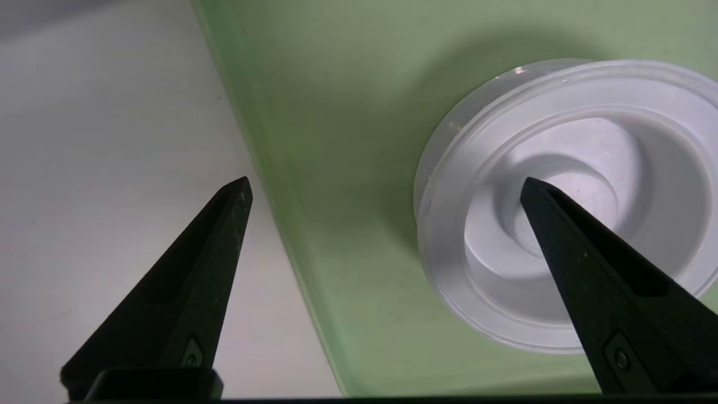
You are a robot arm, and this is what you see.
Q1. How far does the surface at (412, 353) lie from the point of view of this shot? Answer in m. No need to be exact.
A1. Around 0.19 m.

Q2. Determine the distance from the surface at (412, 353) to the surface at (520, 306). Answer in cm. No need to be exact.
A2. Around 7 cm.

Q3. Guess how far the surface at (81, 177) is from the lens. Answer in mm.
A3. Around 164 mm.

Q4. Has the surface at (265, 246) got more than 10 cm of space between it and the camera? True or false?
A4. True.

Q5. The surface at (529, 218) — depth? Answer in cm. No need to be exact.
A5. Around 12 cm.

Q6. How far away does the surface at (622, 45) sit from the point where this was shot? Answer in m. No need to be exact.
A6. Around 0.13 m.

